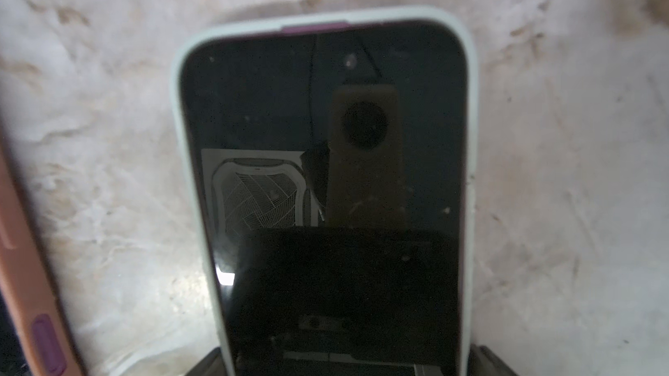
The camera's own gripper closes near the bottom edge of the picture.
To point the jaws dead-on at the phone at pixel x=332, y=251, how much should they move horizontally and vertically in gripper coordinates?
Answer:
0.007 meters left and 0.039 meters up
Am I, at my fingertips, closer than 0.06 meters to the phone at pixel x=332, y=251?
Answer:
yes
